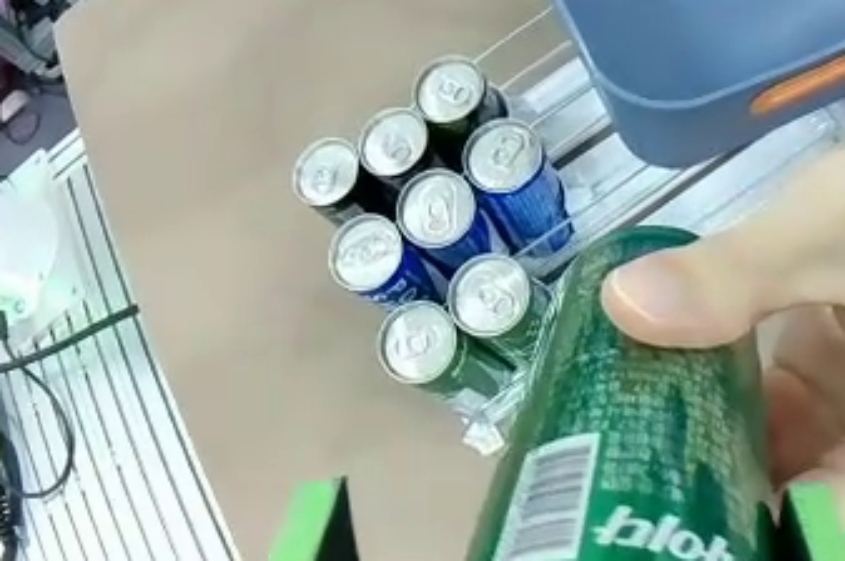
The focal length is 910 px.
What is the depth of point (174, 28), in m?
0.946
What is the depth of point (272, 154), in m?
0.867
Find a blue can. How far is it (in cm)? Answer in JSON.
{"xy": [512, 176], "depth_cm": 59.2}
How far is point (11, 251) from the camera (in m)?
0.950
